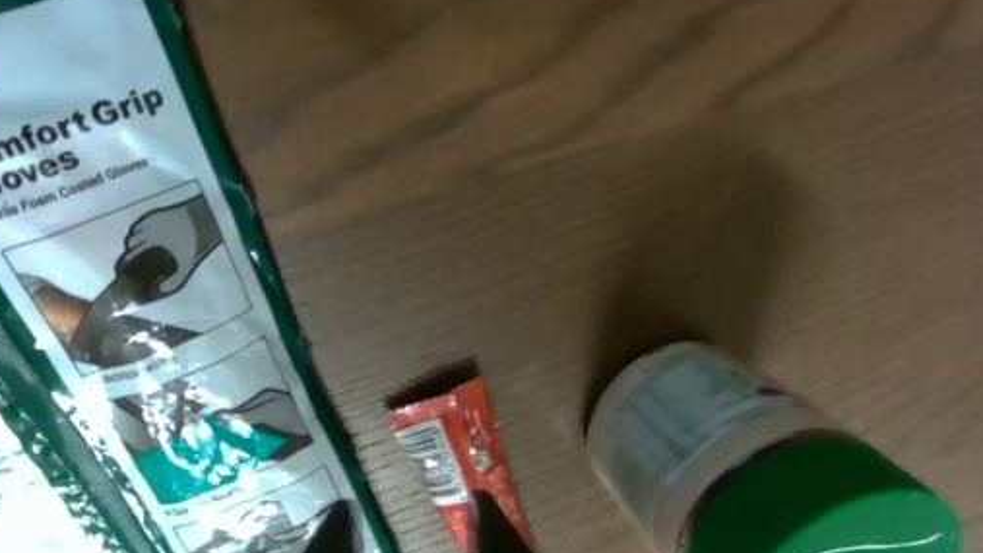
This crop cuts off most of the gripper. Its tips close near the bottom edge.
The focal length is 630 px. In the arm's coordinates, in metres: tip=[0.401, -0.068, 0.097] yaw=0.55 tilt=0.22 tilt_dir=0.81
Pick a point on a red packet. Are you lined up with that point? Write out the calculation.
Red packet: at (446, 429)
Where the gripper would land: (328, 308)
Offset right in the image ≈ 0.038 m
Offset up in the image ≈ -0.045 m
Image right, in the arm's axes = (cos(yaw), sin(yaw)) = (cos(0.55), sin(0.55)) = (0.853, 0.523)
Image up, in the arm's axes = (-sin(yaw), cos(yaw)) = (-0.523, 0.853)
Move = offset right × image right + offset up × image up = 0.038 × (0.853, 0.523) + (-0.045) × (-0.523, 0.853) = (0.056, -0.019) m
Target = tip + move = (0.401, -0.068) + (0.056, -0.019) = (0.457, -0.087) m
Distance to move = √(0.056² + (-0.019)²) = 0.059 m
Lined up (within 0.02 m)? 0.059 ≥ 0.02, so no
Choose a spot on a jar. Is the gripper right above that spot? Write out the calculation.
Jar: at (803, 538)
Where the gripper would land: (328, 308)
Offset right in the image ≈ 0.108 m
Offset up in the image ≈ -0.039 m
Image right, in the arm's axes = (cos(yaw), sin(yaw)) = (cos(0.55), sin(0.55)) = (0.853, 0.523)
Image up, in the arm's axes = (-sin(yaw), cos(yaw)) = (-0.523, 0.853)
Move = offset right × image right + offset up × image up = 0.108 × (0.853, 0.523) + (-0.039) × (-0.523, 0.853) = (0.113, 0.023) m
Target = tip + move = (0.401, -0.068) + (0.113, 0.023) = (0.514, -0.045) m
Distance to move = √(0.113² + 0.023²) = 0.115 m
Lined up (within 0.02 m)? 0.115 ≥ 0.02, so no
